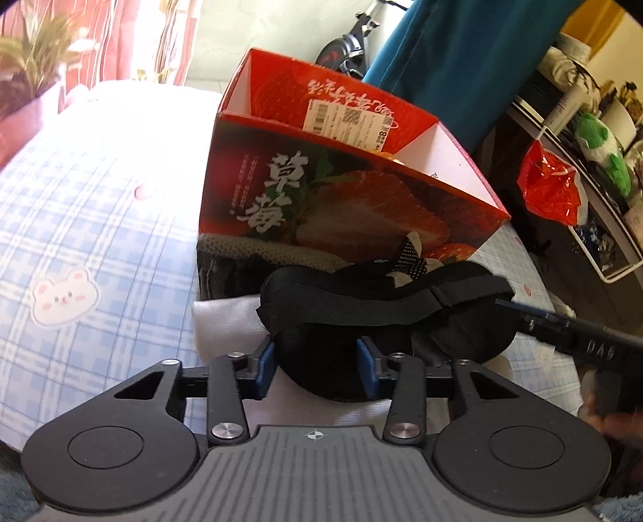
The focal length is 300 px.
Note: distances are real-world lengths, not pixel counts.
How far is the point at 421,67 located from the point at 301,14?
1.595 meters

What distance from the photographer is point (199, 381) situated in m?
0.090

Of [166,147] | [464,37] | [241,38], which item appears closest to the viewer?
[166,147]

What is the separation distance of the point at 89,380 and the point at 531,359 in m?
0.522

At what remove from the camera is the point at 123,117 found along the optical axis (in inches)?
12.88

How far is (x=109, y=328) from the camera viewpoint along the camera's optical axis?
0.186 metres

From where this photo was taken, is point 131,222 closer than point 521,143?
Yes

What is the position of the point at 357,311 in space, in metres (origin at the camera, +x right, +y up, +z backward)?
(0.021, -0.021, -0.152)

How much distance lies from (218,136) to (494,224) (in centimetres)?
28.1

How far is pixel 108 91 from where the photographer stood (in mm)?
356

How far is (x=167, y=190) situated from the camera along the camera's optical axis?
0.929ft

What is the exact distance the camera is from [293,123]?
1.294 ft

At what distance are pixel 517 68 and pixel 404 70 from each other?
0.237 meters

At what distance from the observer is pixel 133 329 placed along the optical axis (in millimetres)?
194

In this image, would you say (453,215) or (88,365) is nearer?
(88,365)

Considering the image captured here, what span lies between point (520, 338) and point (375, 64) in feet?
1.853

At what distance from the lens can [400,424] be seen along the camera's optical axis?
0.200 ft

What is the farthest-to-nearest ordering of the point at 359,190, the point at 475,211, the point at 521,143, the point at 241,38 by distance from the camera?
the point at 241,38
the point at 521,143
the point at 475,211
the point at 359,190

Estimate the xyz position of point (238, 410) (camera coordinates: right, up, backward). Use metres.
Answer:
(-0.020, -0.035, -0.068)

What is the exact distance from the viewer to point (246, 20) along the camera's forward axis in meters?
1.333

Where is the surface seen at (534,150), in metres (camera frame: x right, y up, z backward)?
(0.396, 0.220, -0.406)

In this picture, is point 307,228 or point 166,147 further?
point 166,147

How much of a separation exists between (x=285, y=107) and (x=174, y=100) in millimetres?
205
